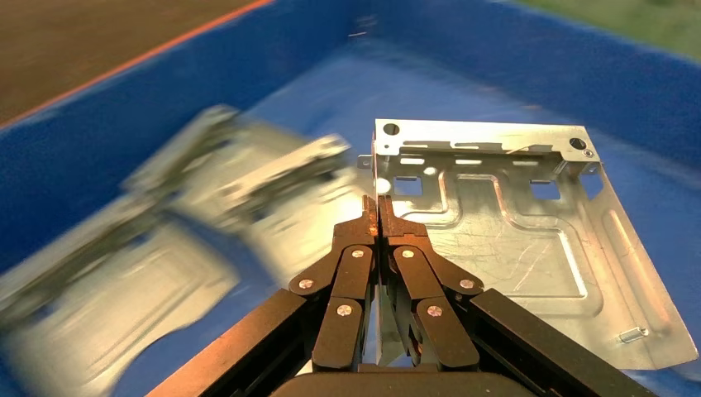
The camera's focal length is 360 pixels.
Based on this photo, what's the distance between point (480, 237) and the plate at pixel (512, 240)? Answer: roughly 1.5 cm
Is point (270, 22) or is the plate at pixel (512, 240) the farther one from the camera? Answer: point (270, 22)
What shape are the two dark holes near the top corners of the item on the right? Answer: Round
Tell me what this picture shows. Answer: A dark gripper is at the edge of a shiny sheet metal part in a blue bin, with more metal parts blurred on the left.
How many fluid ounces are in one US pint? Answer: There are 16 US fluid ounces in one US pint.
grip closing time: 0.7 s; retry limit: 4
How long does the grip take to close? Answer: The grip takes 0.7 s to close.
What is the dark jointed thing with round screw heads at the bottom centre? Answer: It is a robot gripper with two fingers.
